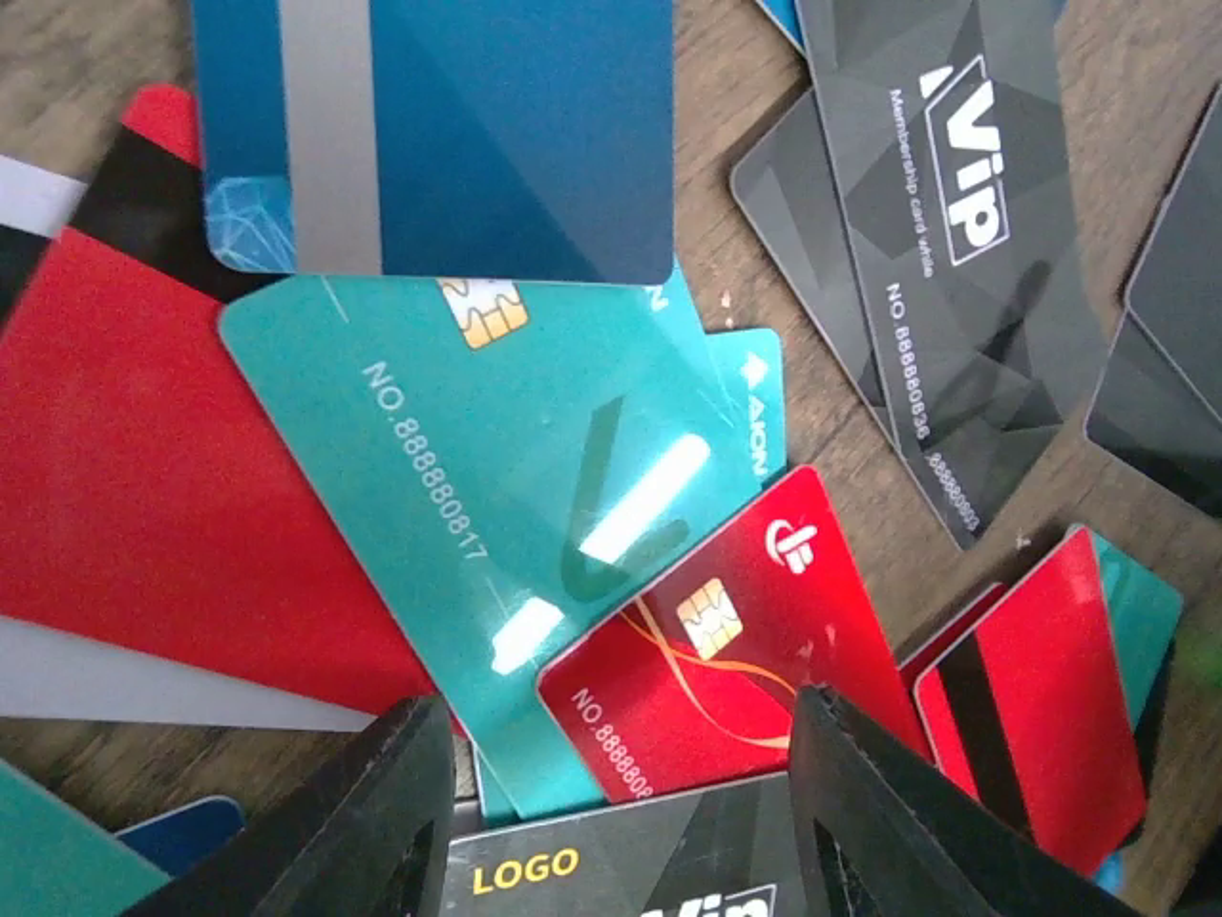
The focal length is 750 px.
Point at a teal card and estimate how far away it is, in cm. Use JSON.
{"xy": [516, 449], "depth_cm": 9.3}
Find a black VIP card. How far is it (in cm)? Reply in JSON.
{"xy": [940, 94], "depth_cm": 11.5}
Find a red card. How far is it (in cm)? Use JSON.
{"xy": [673, 698], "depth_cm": 10.9}
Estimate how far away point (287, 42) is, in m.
0.074
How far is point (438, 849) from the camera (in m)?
0.087
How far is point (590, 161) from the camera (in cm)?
9.1
